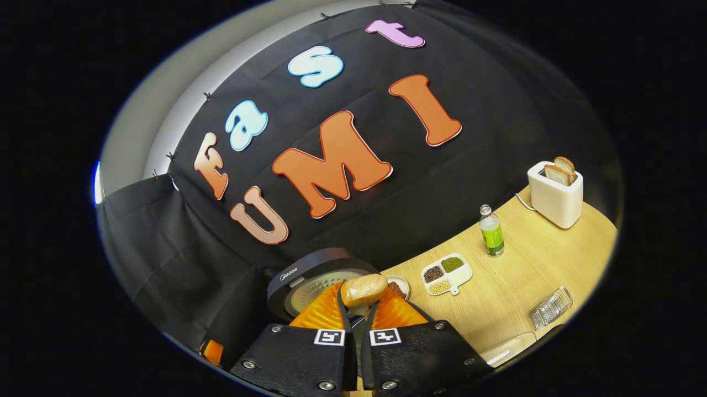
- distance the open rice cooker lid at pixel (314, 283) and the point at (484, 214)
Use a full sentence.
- The point at (484, 214) lies at a distance from the open rice cooker lid at pixel (314, 283) of about 45.7 cm.
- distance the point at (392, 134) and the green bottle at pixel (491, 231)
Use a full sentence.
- The green bottle at pixel (491, 231) lies at a distance from the point at (392, 134) of about 48.2 cm.
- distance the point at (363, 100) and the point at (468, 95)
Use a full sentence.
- The point at (468, 95) lies at a distance from the point at (363, 100) of about 43.0 cm.
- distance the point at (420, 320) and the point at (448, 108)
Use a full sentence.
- The point at (448, 108) lies at a distance from the point at (420, 320) of about 71.4 cm.
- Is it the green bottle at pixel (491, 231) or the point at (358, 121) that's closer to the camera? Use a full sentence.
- Measured from the camera, the closer of the green bottle at pixel (491, 231) and the point at (358, 121) is the green bottle at pixel (491, 231).
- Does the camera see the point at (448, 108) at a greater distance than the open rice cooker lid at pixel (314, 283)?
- yes
